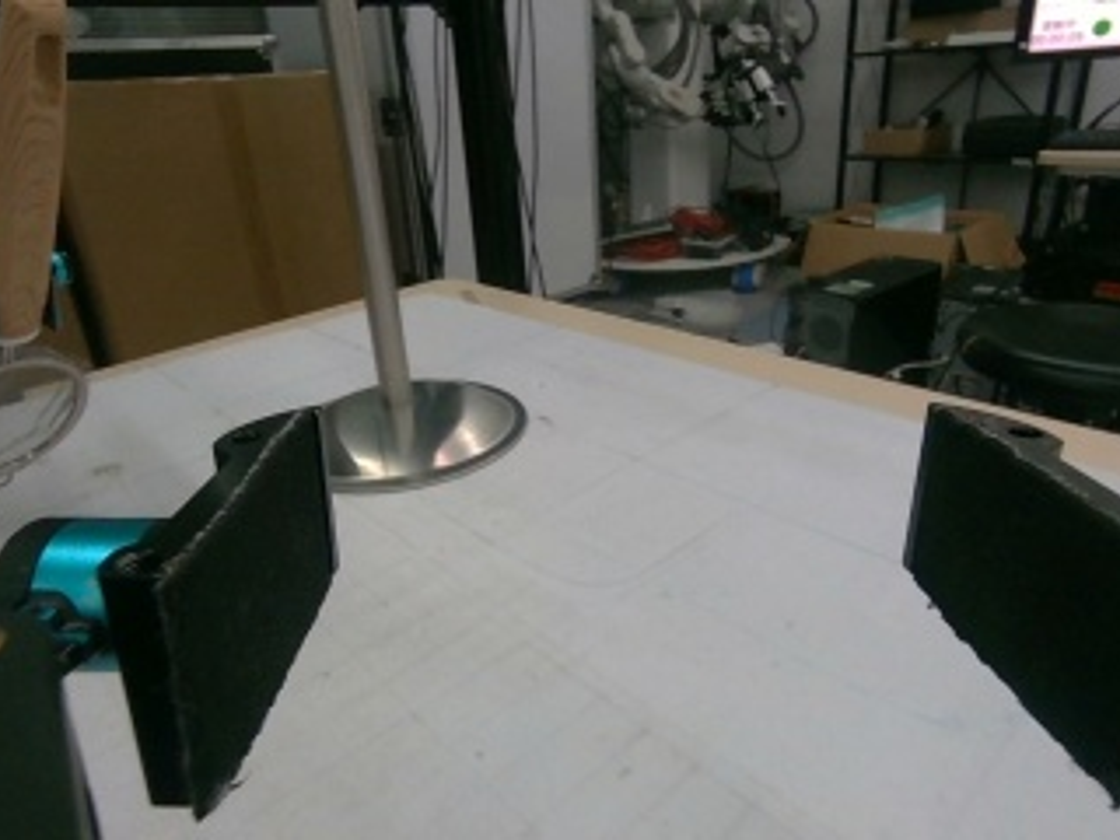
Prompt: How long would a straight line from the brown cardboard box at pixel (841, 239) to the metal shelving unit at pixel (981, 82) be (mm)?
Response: 1056

